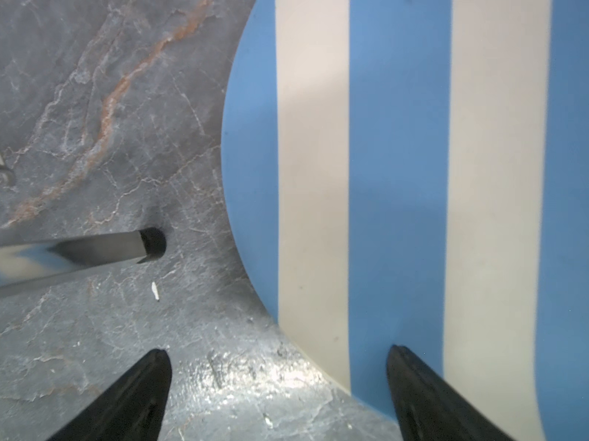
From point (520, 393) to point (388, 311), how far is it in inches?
1.96

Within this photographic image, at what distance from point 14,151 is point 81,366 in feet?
0.408

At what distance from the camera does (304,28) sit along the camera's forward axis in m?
0.095

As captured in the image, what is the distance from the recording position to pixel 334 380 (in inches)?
3.91

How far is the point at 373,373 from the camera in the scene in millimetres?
99

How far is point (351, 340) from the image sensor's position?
3.95 inches

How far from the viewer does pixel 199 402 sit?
122mm

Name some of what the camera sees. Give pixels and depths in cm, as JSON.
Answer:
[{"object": "rack", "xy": [58, 254], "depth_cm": 7.4}, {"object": "plate", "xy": [402, 172], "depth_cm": 9.6}]

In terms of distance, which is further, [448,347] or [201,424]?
[201,424]

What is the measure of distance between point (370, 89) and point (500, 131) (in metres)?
0.046

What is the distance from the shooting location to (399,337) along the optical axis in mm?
99

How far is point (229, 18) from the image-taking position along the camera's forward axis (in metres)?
0.108

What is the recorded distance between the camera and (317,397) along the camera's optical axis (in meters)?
0.112

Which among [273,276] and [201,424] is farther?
[201,424]

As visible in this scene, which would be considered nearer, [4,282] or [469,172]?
[4,282]

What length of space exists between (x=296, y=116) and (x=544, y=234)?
0.096 meters

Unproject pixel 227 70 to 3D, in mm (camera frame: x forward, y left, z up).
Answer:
(109, 31, 64)

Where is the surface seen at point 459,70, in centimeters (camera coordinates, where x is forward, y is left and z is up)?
(9.1, -5.8, 5.0)
